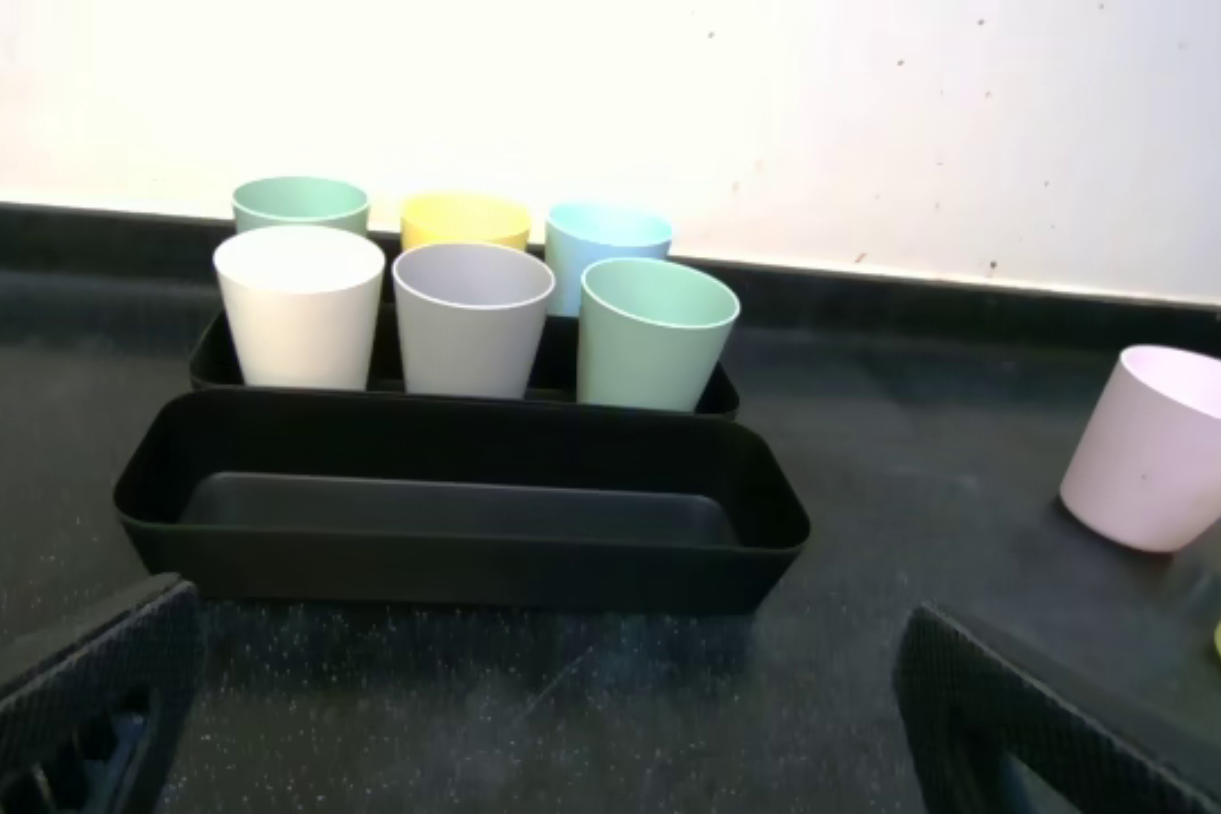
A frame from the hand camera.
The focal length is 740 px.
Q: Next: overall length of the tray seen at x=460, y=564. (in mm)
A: 264 mm
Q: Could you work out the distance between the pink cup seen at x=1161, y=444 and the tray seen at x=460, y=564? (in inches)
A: 12.9 in
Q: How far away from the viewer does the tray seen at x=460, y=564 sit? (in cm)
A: 27.2 cm
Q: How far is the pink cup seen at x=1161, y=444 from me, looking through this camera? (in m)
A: 0.336 m
